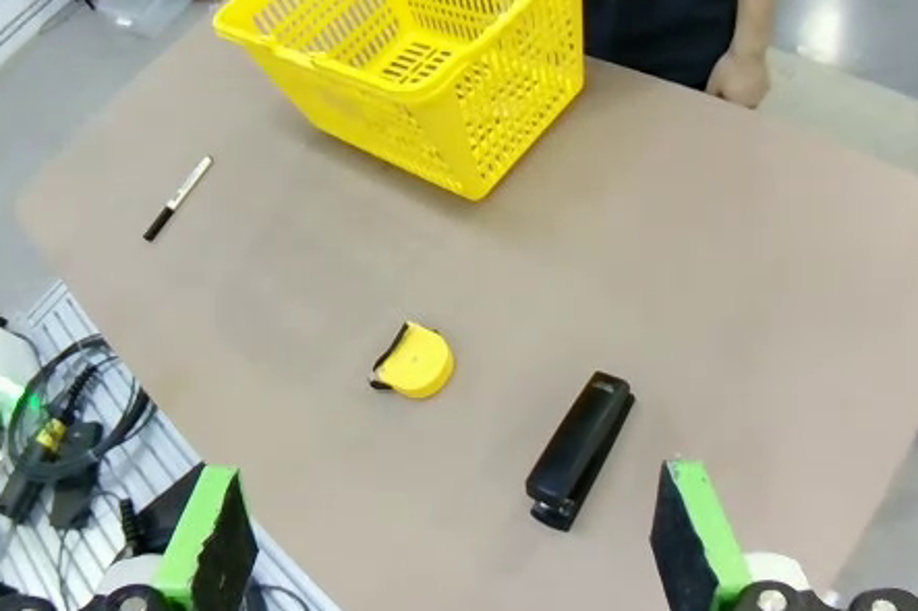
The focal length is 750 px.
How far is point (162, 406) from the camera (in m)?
0.717
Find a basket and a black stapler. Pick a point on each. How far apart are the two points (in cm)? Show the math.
Basket: at (421, 25), depth ≈ 92.6 cm
Black stapler: at (558, 485), depth ≈ 50.0 cm
Gap across the image ≈ 45.7 cm
Depth gap = 92.6 − 50.0 = 42.6 cm
Total distance = √(gap across the image² + depth gap²) = √(45.7² + 42.6²) = 62.5 cm
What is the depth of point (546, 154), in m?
0.751
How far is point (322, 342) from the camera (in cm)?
70.3
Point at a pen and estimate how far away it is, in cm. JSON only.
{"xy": [195, 177], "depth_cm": 92.6}
